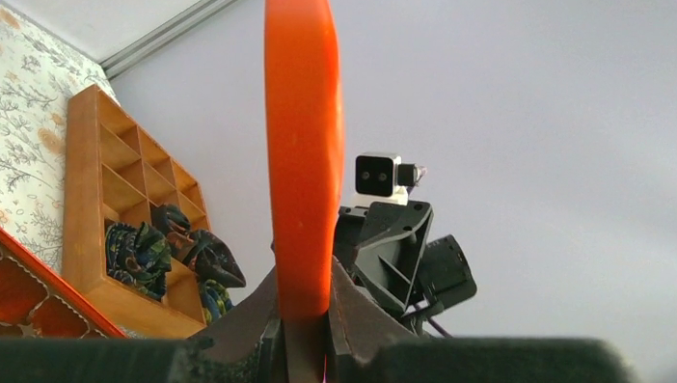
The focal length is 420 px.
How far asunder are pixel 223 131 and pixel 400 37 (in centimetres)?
38.7

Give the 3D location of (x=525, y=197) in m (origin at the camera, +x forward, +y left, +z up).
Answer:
(0.765, -0.335, -0.011)

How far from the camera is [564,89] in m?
0.78

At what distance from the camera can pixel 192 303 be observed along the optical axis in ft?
1.75

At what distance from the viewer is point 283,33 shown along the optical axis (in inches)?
2.54

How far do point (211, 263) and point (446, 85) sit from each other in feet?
1.75

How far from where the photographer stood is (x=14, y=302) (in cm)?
28.6

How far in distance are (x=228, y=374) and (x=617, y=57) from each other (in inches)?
36.94

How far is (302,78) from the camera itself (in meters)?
0.07

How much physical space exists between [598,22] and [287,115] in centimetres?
91.6

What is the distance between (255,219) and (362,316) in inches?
28.27

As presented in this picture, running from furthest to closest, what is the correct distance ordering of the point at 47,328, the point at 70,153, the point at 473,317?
the point at 473,317, the point at 70,153, the point at 47,328

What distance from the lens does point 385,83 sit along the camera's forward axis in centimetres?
80.1

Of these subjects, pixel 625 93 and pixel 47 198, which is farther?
pixel 625 93

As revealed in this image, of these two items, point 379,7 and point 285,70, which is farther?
point 379,7

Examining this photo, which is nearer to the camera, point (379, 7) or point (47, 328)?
point (47, 328)

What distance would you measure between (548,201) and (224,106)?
634 mm

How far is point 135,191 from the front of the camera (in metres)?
0.53

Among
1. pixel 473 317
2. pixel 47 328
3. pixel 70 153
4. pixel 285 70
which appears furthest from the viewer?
pixel 473 317

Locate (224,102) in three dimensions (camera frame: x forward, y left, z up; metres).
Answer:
(0.820, 0.228, 0.175)

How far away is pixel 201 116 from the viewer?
0.82 m

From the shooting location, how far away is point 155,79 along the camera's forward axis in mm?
832

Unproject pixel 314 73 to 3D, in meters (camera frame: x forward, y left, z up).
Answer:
(0.066, 0.004, 0.018)
